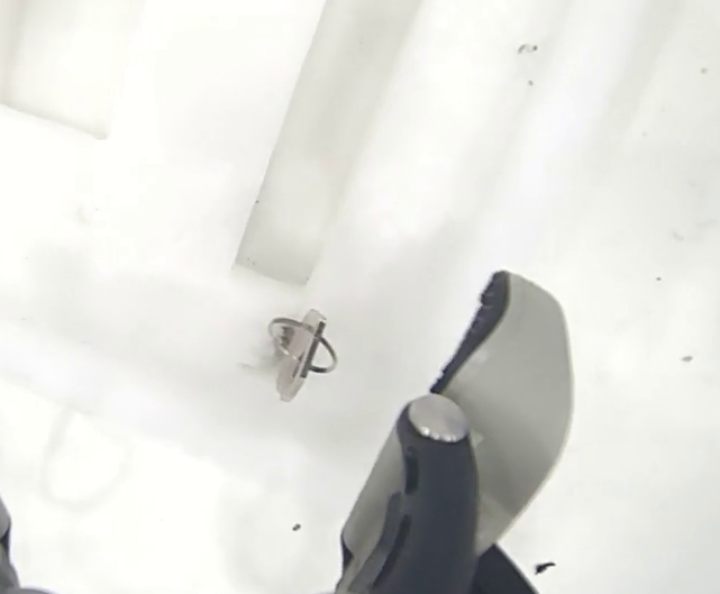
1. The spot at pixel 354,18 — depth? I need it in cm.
13.9 centimetres
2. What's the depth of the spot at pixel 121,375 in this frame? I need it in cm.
16.4 centimetres
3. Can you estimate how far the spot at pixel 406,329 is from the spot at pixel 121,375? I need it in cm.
9.1 centimetres
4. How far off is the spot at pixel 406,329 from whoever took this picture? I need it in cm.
16.0 centimetres
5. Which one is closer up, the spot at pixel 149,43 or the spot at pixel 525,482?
The spot at pixel 525,482
